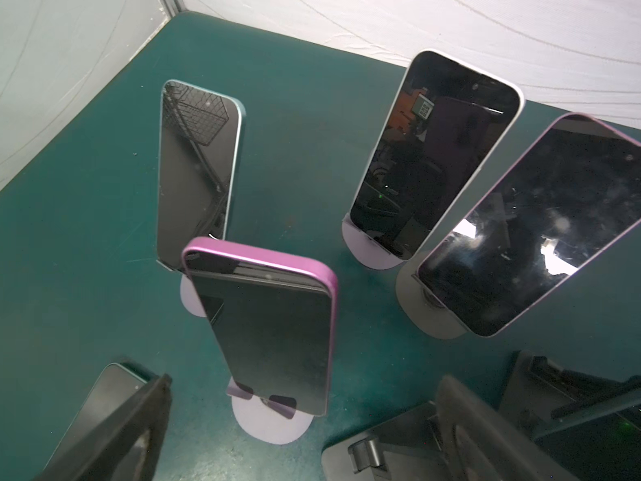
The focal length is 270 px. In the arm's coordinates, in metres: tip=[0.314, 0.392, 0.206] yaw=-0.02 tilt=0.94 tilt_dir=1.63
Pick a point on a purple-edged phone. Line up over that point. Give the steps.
Purple-edged phone: pixel (586, 182)
Spot straight below the gripper: (314, 389)
Gap right in the image ≈ 0.175 m
Gap up in the image ≈ 0.107 m
Image right, in the arm's axes = (cos(yaw), sin(yaw)) = (cos(-0.02), sin(-0.02)) = (1.000, -0.020)
Image up, in the arm's axes = (-sin(yaw), cos(yaw)) = (0.020, 1.000)
Move = gap right × image right + gap up × image up = 0.175 × (1.000, -0.020) + 0.107 × (0.020, 1.000) = (0.177, 0.103) m
Goal = tip + move = (0.314, 0.392) + (0.177, 0.103) = (0.491, 0.495) m
Distance to move = √(0.177² + 0.103²) = 0.205 m
Already lined up (within 0.02 m)? 0.205 ≥ 0.02, so no
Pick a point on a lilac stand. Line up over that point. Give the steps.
Lilac stand: pixel (369, 253)
Spot straight below the gripper: (314, 389)
Gap right in the image ≈ 0.058 m
Gap up in the image ≈ 0.125 m
Image right, in the arm's axes = (cos(yaw), sin(yaw)) = (cos(-0.02), sin(-0.02)) = (1.000, -0.020)
Image up, in the arm's axes = (-sin(yaw), cos(yaw)) = (0.020, 1.000)
Move = gap right × image right + gap up × image up = 0.058 × (1.000, -0.020) + 0.125 × (0.020, 1.000) = (0.061, 0.124) m
Goal = tip + move = (0.314, 0.392) + (0.061, 0.124) = (0.375, 0.516) m
Distance to move = √(0.061² + 0.124²) = 0.138 m
Already lined up (within 0.02 m)? 0.138 ≥ 0.02, so no
